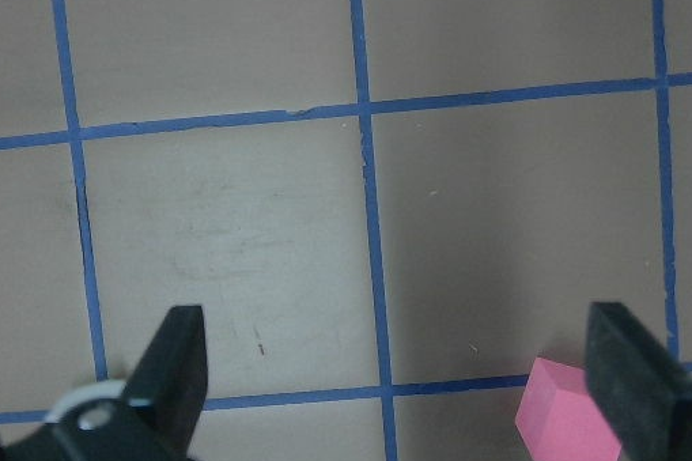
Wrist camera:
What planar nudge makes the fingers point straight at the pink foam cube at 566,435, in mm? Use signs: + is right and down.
[144, 226]
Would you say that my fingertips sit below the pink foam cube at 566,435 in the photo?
no
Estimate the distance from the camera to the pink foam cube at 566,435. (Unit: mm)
473
